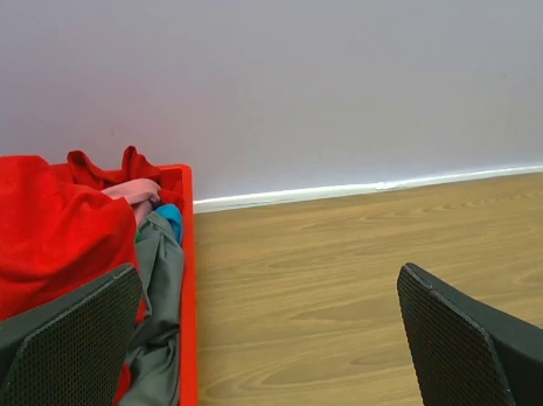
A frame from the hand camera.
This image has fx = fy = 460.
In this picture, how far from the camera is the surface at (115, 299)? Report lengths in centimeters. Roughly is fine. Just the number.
13

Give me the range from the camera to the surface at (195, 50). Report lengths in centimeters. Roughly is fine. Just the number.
60

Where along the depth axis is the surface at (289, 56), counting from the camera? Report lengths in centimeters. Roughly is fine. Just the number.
63

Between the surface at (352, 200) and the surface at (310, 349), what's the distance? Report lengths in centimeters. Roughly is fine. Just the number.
30

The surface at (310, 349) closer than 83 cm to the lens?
Yes

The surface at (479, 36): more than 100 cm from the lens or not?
No

